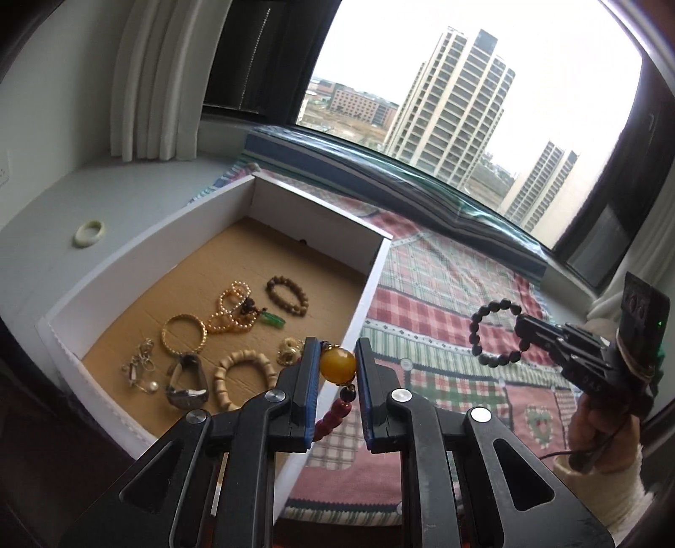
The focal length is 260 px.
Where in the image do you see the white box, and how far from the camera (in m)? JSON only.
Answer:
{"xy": [371, 291], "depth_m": 0.352}

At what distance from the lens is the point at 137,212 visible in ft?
1.460

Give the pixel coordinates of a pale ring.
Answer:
(89, 233)

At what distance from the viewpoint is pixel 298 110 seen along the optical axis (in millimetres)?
739

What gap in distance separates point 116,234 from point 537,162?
4.353 ft

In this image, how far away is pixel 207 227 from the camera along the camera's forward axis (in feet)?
1.377

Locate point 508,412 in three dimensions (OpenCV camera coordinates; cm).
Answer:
(33.8, 26.2, 37.7)

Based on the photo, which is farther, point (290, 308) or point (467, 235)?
point (467, 235)

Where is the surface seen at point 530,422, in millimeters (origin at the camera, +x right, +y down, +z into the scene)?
(410, 302, 370)

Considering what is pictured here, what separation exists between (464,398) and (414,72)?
0.914 meters

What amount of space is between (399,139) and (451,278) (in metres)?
0.503

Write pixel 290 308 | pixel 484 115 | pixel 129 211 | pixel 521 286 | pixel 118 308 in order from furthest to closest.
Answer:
1. pixel 521 286
2. pixel 484 115
3. pixel 129 211
4. pixel 290 308
5. pixel 118 308

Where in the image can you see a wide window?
(464, 84)

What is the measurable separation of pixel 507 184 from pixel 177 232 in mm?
1062

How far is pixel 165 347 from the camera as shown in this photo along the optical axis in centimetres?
28.4

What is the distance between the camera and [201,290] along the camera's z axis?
0.369 metres

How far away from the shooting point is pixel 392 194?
0.743 metres

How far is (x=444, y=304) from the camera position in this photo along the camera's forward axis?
55.4 cm

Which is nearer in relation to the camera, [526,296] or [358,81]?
[358,81]

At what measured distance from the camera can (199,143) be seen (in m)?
0.695

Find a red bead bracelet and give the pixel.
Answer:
[338, 411]
